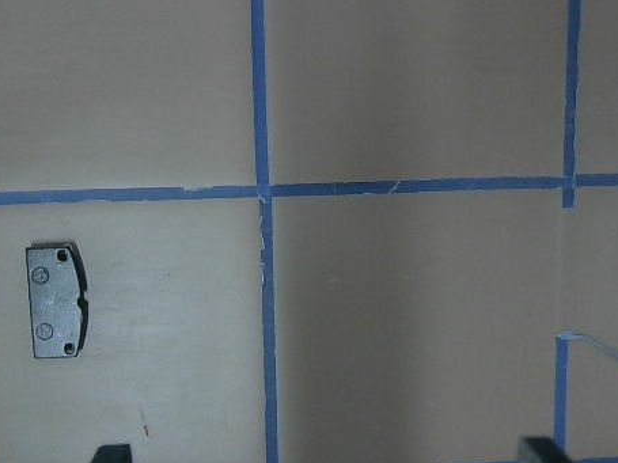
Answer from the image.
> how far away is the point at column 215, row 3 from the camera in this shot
47.3cm.
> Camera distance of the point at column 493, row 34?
49.3cm.
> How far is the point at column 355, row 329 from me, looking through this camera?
51.6cm.
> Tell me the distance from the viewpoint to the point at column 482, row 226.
51.3cm.
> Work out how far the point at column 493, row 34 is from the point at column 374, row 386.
29.5cm.
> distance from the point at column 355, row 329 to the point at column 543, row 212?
17.8cm.
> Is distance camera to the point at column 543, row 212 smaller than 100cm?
Yep.
